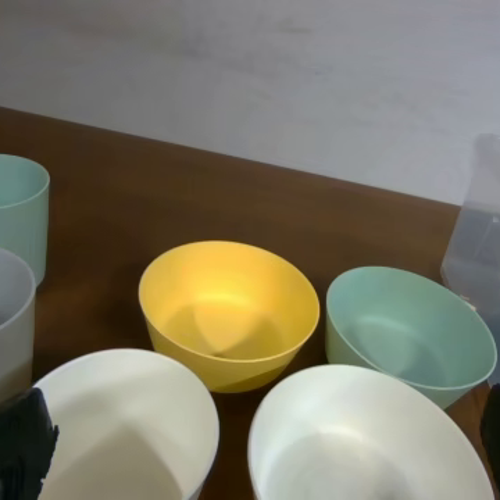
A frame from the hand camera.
For someone facing the lens head-on, which arm, left or right, would have to reach across their body to touch the white bowl near (x=356, y=439)? Answer: right
If a hook dragged the white bowl near (x=356, y=439) horizontally until it lined up with the picture's centre, would it move left or right? Answer: left
